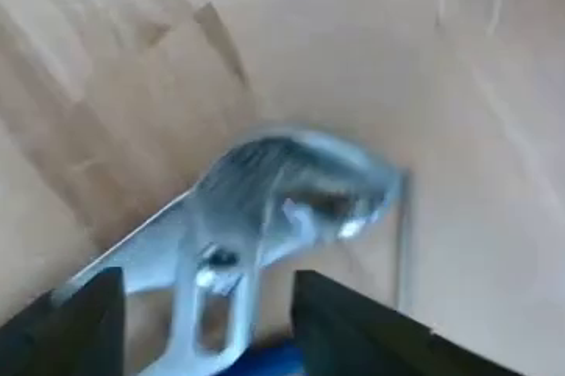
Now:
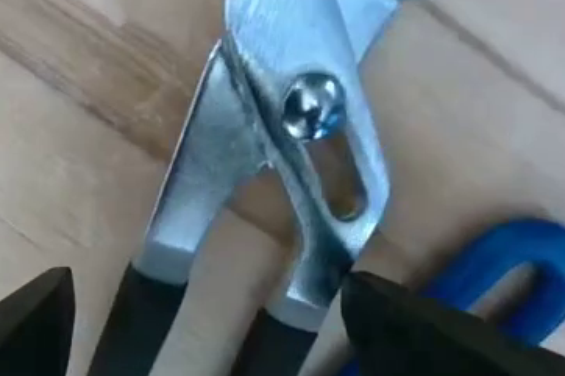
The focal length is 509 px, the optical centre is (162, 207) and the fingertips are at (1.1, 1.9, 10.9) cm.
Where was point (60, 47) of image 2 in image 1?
[25, 100]
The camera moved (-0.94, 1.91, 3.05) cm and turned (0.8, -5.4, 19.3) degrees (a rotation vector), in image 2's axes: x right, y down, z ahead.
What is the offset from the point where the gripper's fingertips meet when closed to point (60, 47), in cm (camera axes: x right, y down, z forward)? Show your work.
In image 1: (25, 100)
Lens distortion: small
With the camera's turn undone = (25, 100) rotated by (-0.8, 5.4, -19.3) degrees = (49, 152)
Parallax in y = 152 - 47 = 105 px
Pixels from centre = 152 - 207 = -55 px
Depth = (focal length · move down - pixels from centre · move ahead) / parallax = (509 · 1.91 - (-55) · 3.05) / 105 = (972.19 - (-167.75)) / 105 = 1139.94 / 105 = 10.9 cm
Right of the camera = (x - centre x) · depth / focal length = (60 - 162) · 10.9 / 509 = -2.2 cm
Down from the camera = (y - centre y) · depth / focal length = (47 - 207) · 10.9 / 509 = -3.4 cm
Offset = (right, down, depth) - fingertips = (-2.2, -3.4, 10.9) - (1.1, 1.9, 10.9) = (-3.3, -5.3, 0.0) cm
Between the fingers? no
